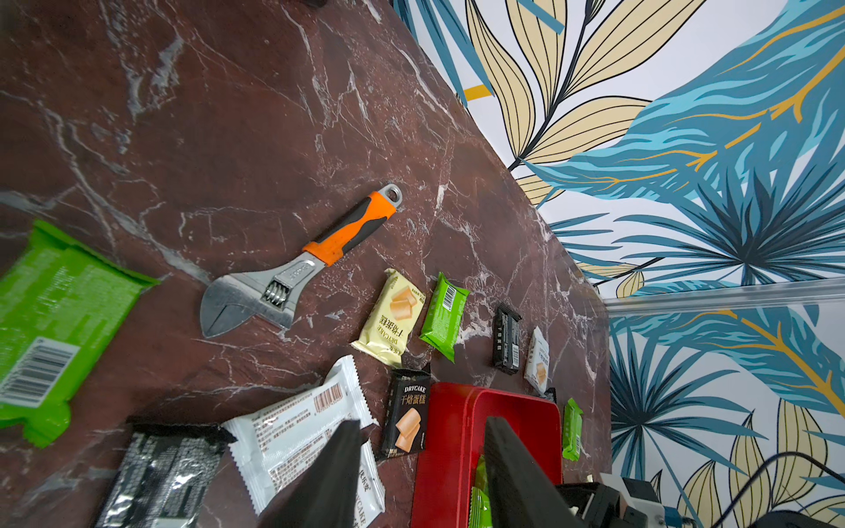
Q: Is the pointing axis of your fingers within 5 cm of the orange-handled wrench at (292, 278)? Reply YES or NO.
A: NO
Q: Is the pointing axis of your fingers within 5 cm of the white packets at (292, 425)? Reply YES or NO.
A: NO
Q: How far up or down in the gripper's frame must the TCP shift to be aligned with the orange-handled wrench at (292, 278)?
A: 2.1 cm down.
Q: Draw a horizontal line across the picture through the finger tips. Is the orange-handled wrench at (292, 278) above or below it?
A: Above.
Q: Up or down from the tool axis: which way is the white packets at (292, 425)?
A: Down.
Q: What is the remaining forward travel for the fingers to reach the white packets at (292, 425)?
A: 6.9 cm forward.
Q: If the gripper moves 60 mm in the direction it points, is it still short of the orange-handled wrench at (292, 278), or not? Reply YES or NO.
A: YES
